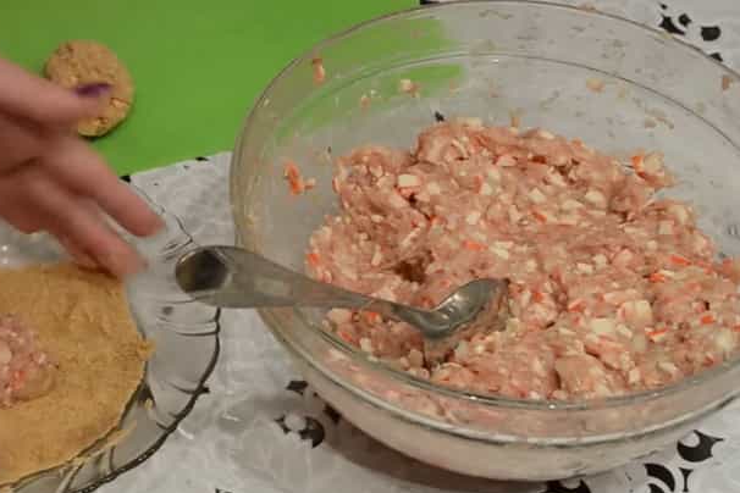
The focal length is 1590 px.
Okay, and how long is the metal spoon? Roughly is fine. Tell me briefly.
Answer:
I'd put the metal spoon at 175 millimetres.
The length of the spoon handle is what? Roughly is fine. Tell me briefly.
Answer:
Estimated 112 millimetres.
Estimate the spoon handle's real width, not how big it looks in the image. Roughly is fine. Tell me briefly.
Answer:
I'd say 25 millimetres.
